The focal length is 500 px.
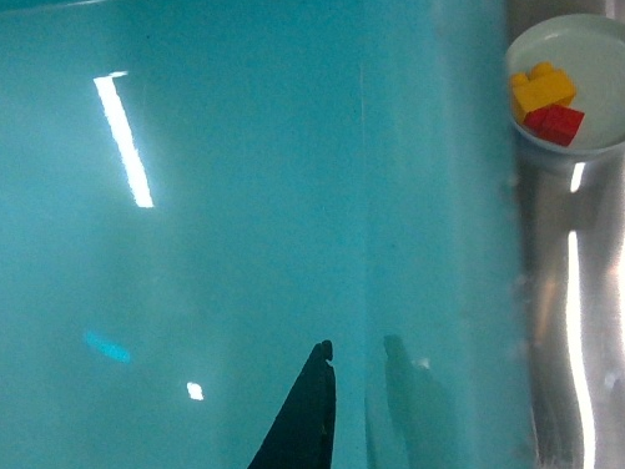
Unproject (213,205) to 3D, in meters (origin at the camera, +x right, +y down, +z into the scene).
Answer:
(-0.030, -0.009, 0.150)

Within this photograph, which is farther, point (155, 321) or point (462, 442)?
point (155, 321)

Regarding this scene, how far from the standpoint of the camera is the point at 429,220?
10.5 cm

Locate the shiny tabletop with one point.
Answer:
(611, 358)

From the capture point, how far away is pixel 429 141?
10.1 cm

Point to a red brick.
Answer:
(555,124)

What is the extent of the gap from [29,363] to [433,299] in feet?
0.452

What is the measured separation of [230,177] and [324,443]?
0.307 feet

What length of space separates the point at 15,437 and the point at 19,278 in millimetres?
54

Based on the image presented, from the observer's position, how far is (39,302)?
0.534ft

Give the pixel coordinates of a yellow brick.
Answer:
[543,85]

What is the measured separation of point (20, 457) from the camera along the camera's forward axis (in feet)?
0.529

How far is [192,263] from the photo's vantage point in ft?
0.490

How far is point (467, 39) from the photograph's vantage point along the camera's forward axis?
8.7cm

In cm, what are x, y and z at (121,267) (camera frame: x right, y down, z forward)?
(-6.1, 1.0, 15.6)

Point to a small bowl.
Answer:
(580, 84)

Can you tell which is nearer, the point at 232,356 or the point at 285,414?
the point at 285,414

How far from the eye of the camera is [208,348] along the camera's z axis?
0.146m

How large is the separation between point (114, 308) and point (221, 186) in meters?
0.053

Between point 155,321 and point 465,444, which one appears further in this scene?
point 155,321

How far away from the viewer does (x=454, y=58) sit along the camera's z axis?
0.087 meters
